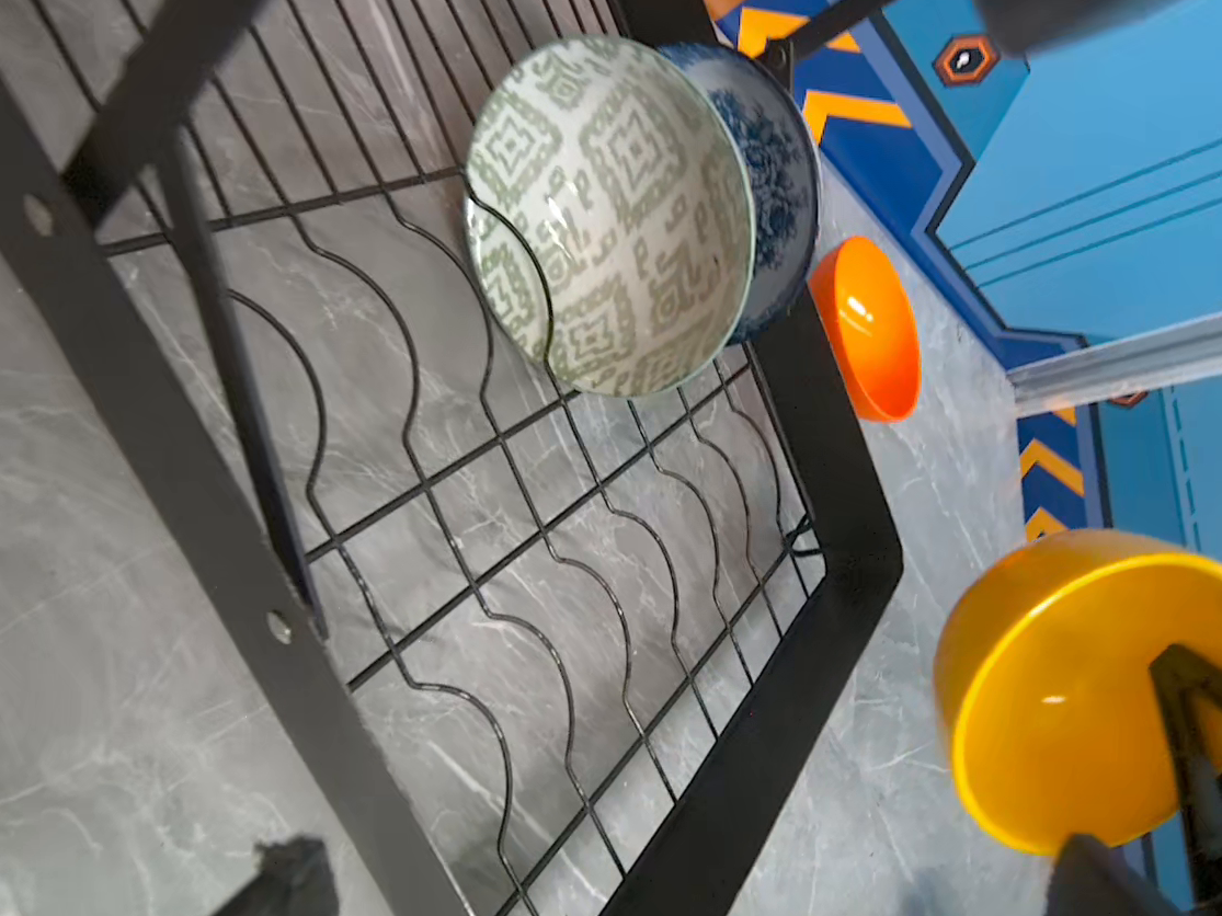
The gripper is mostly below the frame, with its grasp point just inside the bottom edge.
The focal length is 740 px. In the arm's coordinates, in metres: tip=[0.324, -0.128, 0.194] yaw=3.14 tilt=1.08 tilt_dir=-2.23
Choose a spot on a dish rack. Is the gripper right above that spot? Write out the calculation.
Dish rack: pixel (835, 451)
Spot straight below the gripper: (202, 796)
Error right in the image ≈ 0.263 m
Error up in the image ≈ 0.147 m
Image right, in the arm's axes = (cos(yaw), sin(yaw)) = (cos(3.14), sin(3.14)) = (-1.000, 0.002)
Image up, in the arm's axes = (-sin(yaw), cos(yaw)) = (-0.002, -1.000)
Move = error right × image right + error up × image up = 0.263 × (-1.000, 0.002) + 0.147 × (-0.002, -1.000) = (-0.263, -0.146) m
New position = tip + move = (0.324, -0.128) + (-0.263, -0.146) = (0.061, -0.274) m
Length of the move = √((-0.263)² + (-0.146)²) = 0.301 m
Lined up (within 0.02 m)? 0.301 ≥ 0.02, so no
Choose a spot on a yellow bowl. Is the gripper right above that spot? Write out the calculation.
Yellow bowl: pixel (1068, 693)
Spot straight below the gripper: (202, 796)
Error right in the image ≈ 0.242 m
Error up in the image ≈ 0.025 m
Image right, in the arm's axes = (cos(yaw), sin(yaw)) = (cos(3.14), sin(3.14)) = (-1.000, 0.002)
Image up, in the arm's axes = (-sin(yaw), cos(yaw)) = (-0.002, -1.000)
Move = error right × image right + error up × image up = 0.242 × (-1.000, 0.002) + 0.025 × (-0.002, -1.000) = (-0.242, -0.025) m
New position = tip + move = (0.324, -0.128) + (-0.242, -0.025) = (0.082, -0.153) m
Length of the move = √((-0.242)² + (-0.025)²) = 0.243 m
Lined up (within 0.02 m)? 0.243 ≥ 0.02, so no
